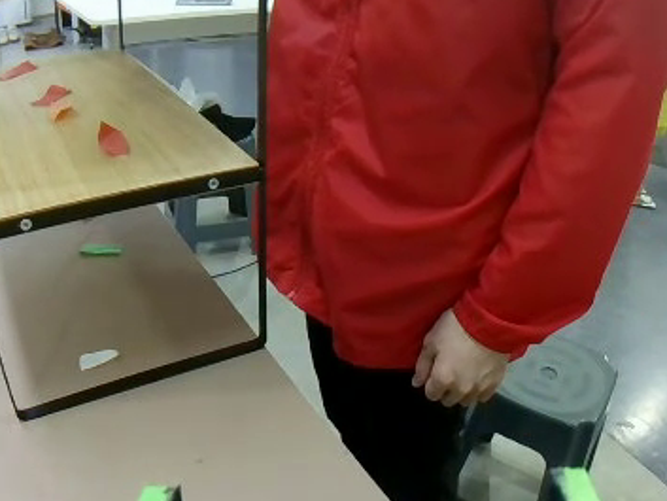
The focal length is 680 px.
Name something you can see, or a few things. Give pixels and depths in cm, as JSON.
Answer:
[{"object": "shelf", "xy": [140, 176], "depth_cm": 45.0}]

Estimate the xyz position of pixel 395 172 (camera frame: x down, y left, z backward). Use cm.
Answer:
(-6.4, -5.1, -55.3)

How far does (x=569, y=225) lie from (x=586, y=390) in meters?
0.851

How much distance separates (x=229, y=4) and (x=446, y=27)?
60.92 inches

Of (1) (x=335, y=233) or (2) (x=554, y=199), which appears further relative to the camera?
(1) (x=335, y=233)

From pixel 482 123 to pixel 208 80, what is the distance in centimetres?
209.6

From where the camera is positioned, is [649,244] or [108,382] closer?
[108,382]

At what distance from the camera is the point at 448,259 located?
0.568m

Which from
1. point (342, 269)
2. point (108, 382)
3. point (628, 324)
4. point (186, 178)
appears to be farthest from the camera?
point (628, 324)

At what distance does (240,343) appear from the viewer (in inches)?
22.12

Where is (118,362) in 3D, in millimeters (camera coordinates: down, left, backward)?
(89, 175, -528)

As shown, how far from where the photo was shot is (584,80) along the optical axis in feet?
1.482

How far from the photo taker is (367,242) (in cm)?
58.2

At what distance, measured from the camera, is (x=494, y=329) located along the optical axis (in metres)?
0.528

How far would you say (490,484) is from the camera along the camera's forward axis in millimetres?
1451

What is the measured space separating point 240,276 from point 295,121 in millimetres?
1655

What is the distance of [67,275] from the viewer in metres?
0.637

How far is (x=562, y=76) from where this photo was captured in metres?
0.466
